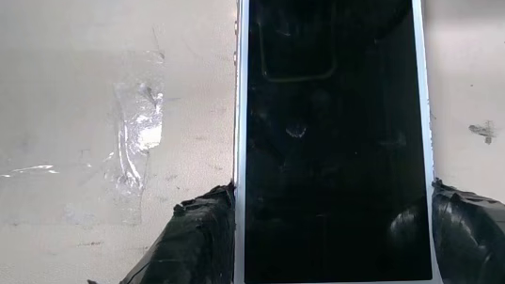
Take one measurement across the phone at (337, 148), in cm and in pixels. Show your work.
Real size ≈ 5.5 cm
Edge pixels: (234, 148), (432, 148)
Size in the image = 432 − 234 = 198 px
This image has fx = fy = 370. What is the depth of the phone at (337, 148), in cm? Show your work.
Distance = focal length × real size / size in the image = 370 × 5.5 / 198 = 10.3 cm
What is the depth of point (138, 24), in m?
0.12
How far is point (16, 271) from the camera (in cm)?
10.9
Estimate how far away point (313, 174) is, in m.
0.10
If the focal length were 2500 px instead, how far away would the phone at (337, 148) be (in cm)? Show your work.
Distance = focal length × real size / size in the image = 2500 × 5.5 / 198 = 69.4 cm
